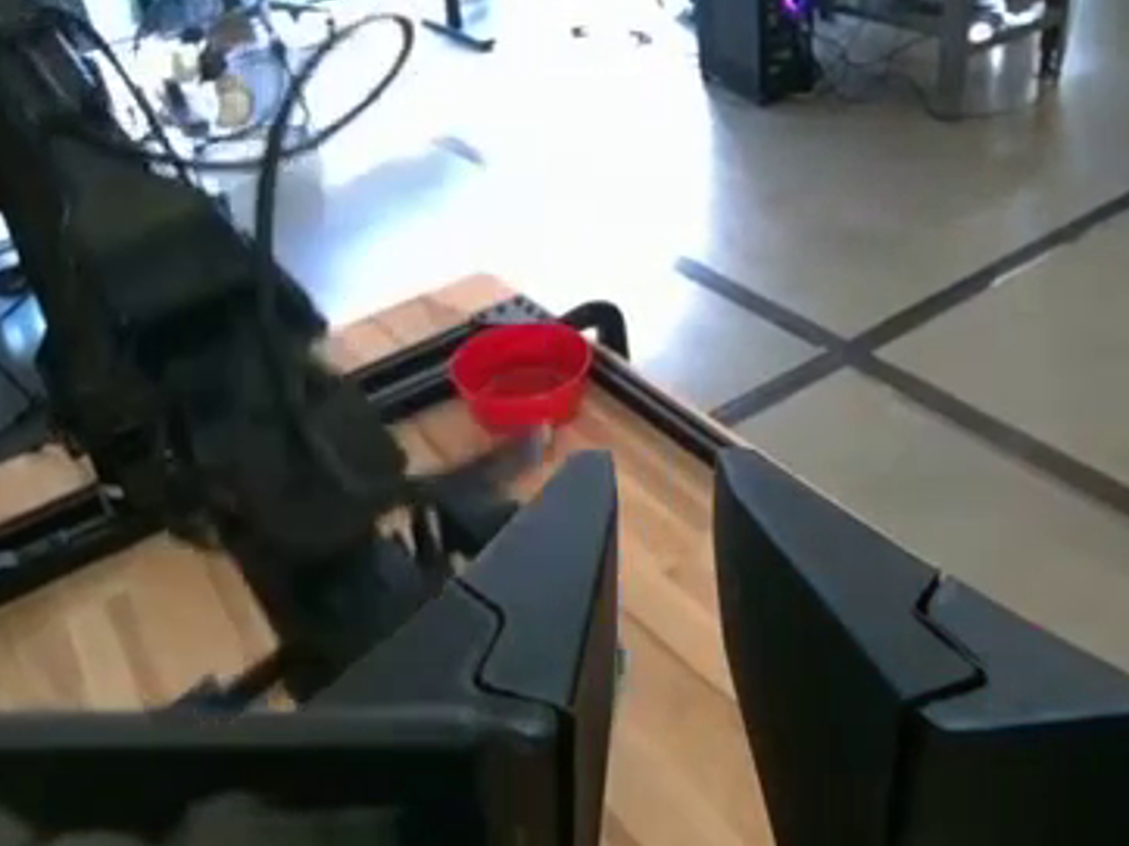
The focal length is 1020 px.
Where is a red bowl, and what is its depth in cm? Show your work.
Pixel: (519, 366)
Edge pixels: (455, 386), (588, 367)
Span in pixels = sqrt((588 - 455)^2 + (386 - 367)^2) = 134 px
Actual span: about 11.6 cm
Distance = focal length * actual span / span in pixels = 1020 * 11.6 / 134 = 88.3 cm
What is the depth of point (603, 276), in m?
2.87
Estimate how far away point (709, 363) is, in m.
2.44
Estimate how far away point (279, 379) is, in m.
0.39
